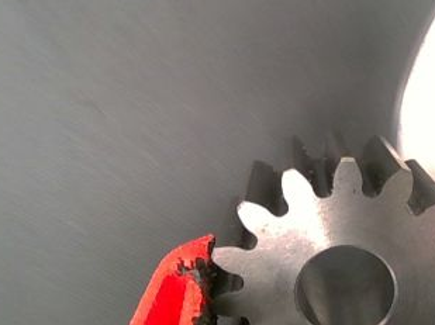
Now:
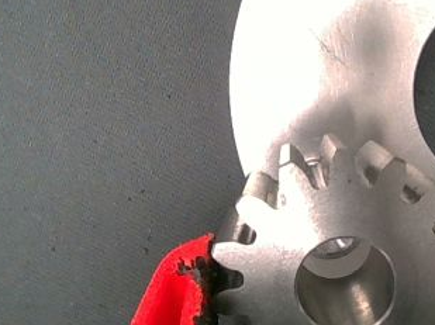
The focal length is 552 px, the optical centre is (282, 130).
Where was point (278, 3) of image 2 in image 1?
out of view
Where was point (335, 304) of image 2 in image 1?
on the gripper
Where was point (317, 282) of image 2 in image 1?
on the gripper
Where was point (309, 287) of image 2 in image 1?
on the gripper
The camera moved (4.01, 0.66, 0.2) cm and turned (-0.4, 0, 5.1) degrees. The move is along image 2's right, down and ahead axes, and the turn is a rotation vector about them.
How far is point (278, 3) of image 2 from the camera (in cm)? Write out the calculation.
Same point in image 1: out of view, so can't triangulate
Estimated depth ~ 12.8 cm
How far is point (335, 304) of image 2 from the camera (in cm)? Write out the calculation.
Same point in image 1: it moves with the camera, so can't triangulate
Estimated depth ~ 9.0 cm
